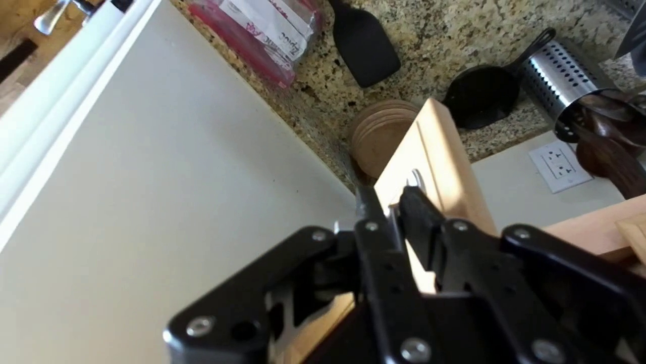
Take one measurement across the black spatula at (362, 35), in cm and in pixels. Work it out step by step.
Actual size: about 9.2 cm
Edge pixels: (337, 49), (381, 26)
Apparent size = sqrt((381 - 337)^2 + (49 - 26)^2) = 50 px
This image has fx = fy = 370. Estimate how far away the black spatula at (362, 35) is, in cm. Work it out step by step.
Depth = focal length * actual size / apparent size = 370 * 9.2 / 50 = 68.1 cm
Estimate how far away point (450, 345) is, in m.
0.080
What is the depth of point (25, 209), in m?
0.284
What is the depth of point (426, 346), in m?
0.070
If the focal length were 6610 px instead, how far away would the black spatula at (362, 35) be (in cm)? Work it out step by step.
Depth = focal length * actual size / apparent size = 6610 * 9.2 / 50 = 1216.2 cm
